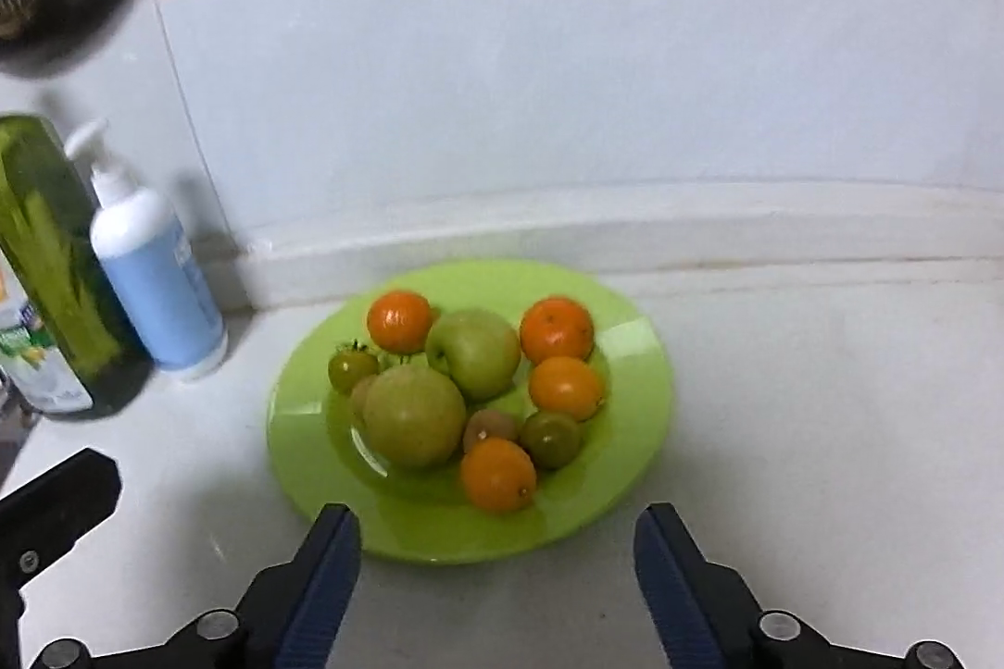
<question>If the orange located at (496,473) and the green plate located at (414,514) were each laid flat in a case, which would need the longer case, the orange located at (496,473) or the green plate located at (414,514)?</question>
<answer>the green plate</answer>
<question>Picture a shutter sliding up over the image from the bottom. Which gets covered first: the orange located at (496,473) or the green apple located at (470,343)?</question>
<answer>the orange</answer>
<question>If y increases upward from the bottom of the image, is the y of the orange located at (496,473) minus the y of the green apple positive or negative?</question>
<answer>negative</answer>
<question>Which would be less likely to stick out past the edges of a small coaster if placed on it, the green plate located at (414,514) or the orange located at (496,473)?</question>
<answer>the orange</answer>
